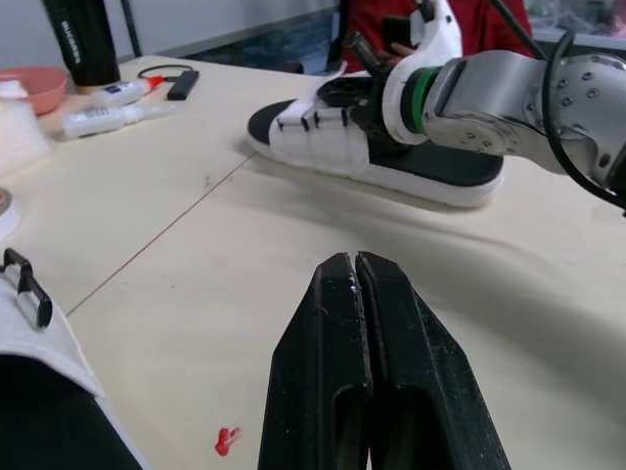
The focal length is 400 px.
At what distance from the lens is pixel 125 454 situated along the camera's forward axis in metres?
0.168

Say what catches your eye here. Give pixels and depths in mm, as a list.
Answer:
- table (173, 245): 303 mm
- strapped sandal (439, 175): 333 mm

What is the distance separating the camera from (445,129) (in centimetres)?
27.0

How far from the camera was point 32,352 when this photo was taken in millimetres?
162

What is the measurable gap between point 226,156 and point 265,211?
0.381 feet

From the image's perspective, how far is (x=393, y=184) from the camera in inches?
13.77

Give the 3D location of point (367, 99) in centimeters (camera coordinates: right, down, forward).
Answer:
(4.3, -10.5, 31.5)

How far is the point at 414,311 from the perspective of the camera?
0.069 m

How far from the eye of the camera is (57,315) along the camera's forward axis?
0.223 metres

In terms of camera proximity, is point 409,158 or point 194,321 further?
point 409,158

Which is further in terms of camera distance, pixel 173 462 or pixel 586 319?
pixel 586 319

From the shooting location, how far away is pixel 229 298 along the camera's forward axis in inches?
10.14

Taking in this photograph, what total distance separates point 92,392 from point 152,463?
0.042 meters

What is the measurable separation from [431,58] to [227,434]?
278 millimetres

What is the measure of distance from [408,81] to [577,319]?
192 millimetres

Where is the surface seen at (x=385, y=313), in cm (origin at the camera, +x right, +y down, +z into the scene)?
(1.2, 1.3, 6.8)

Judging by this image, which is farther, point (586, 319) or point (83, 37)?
point (83, 37)

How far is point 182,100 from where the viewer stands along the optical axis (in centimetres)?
57.5
